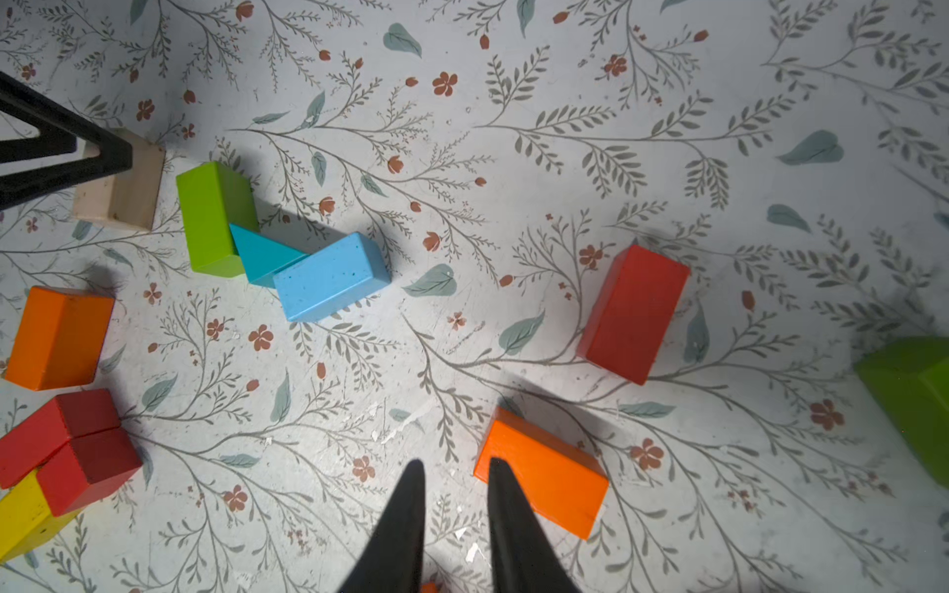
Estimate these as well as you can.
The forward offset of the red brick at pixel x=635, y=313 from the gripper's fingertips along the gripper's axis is 8.1 cm.
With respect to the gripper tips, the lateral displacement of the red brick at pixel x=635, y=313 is 8.6 cm to the right.
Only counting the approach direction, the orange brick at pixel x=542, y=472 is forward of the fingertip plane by 4.5 cm.
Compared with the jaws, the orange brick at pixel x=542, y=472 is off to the right.
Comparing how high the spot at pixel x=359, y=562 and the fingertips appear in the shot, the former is lower.
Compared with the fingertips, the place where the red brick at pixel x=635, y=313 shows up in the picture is higher.
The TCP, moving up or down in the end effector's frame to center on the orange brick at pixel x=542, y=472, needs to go 5.8 cm down.
